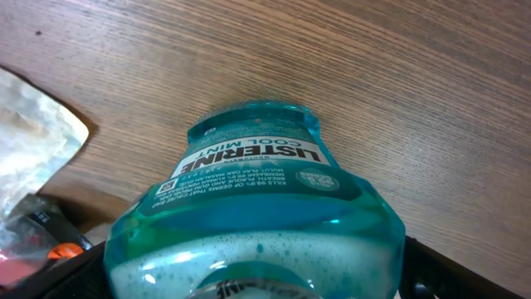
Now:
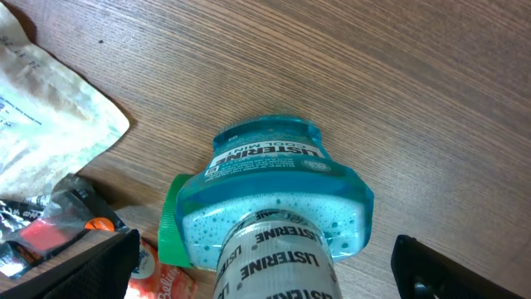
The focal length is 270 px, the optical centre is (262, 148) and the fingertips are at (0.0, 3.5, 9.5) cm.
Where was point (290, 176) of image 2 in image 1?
[279, 202]
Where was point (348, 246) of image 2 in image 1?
out of view
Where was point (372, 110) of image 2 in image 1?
[375, 89]
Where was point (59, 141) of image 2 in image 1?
[7, 159]
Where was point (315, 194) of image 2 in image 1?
[317, 236]
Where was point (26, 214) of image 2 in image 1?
out of view
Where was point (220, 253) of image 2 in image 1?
out of view
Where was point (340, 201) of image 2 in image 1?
[355, 245]
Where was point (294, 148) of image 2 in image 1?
[287, 147]
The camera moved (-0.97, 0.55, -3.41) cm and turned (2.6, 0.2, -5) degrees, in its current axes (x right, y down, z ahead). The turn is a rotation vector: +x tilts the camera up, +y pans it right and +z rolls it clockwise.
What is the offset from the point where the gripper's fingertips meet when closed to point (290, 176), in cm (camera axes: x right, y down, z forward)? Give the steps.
In image 1: (279, 202)
Lens distortion: small
Corrected for the turn = (279, 202) rotated by (-2.6, -0.2, 5) degrees = (273, 216)
Parallax in y = 216 - 176 = 40 px
Pixels from centre = 216 - 148 = 68 px
Depth = (focal length * move down - pixels from centre * move ahead) / parallax = (270 * 0.55 - 68 * (-3.41)) / 40 = (148.5 - (-231.88)) / 40 = 380.38 / 40 = 9.5 cm
Right of the camera = (x - centre x) * depth / focal length = (290 - 262) * 9.5 / 270 = 1.0 cm
Down from the camera = (y - centre y) * depth / focal length = (176 - 148) * 9.5 / 270 = 1.0 cm
From the fingertips = (right, down, depth) - fingertips = (1.0, 1.0, 9.5) - (0.0, 3.5, 9.5) = (1.0, -2.5, 0.0) cm
Between the fingers? no
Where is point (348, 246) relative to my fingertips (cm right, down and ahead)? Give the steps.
In image 1: out of view, so can't triangulate
Estimated depth ~ 9.3 cm
Right of the camera = (x - centre x) * depth / focal length = (348 - 262) * 9.3 / 270 = 3.0 cm
Down from the camera = (y - centre y) * depth / focal length = (246 - 148) * 9.3 / 270 = 3.4 cm
From the fingertips = (right, down, depth) - fingertips = (3.0, 3.4, 9.3) - (0.0, 3.5, 9.5) = (3.0, -0.1, -0.2) cm
Between the fingers? maybe
